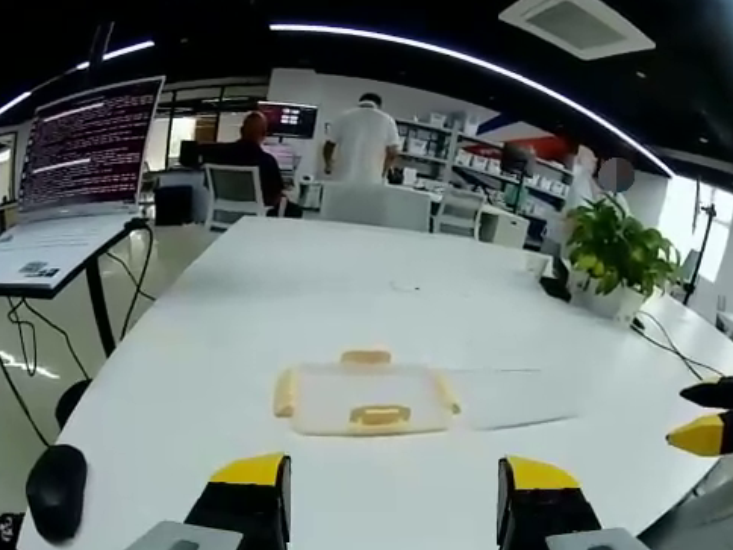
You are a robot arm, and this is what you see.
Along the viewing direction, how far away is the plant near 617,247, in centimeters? ~66.3 cm
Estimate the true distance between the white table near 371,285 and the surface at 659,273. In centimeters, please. ~76.9 cm
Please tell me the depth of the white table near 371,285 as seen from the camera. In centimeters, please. ~66.0 cm
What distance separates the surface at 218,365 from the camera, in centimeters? ~35.7 cm
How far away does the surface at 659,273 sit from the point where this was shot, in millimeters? ~586 mm
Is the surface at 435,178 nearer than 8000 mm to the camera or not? Yes
